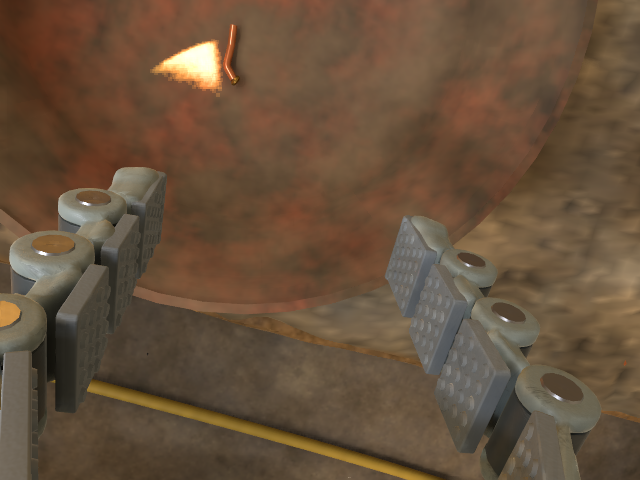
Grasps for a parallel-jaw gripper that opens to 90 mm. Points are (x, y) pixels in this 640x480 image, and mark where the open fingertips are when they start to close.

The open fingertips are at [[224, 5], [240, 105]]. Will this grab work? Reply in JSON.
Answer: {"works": true}

